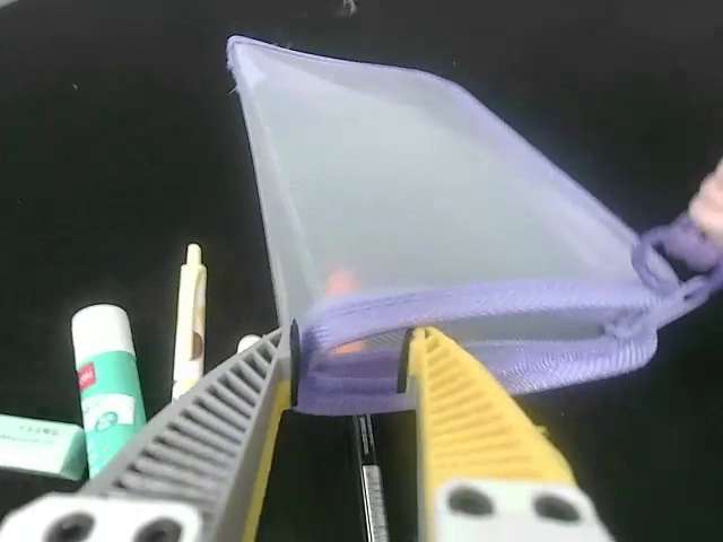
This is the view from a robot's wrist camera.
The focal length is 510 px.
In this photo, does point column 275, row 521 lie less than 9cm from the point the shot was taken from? No.
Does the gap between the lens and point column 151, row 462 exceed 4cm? Yes.
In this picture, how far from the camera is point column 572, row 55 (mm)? It's roughly 359mm from the lens.
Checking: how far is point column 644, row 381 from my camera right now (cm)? About 21.1cm.
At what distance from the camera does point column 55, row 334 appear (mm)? Maybe 229mm.
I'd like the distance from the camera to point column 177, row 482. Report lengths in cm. 8.2cm, roughly.
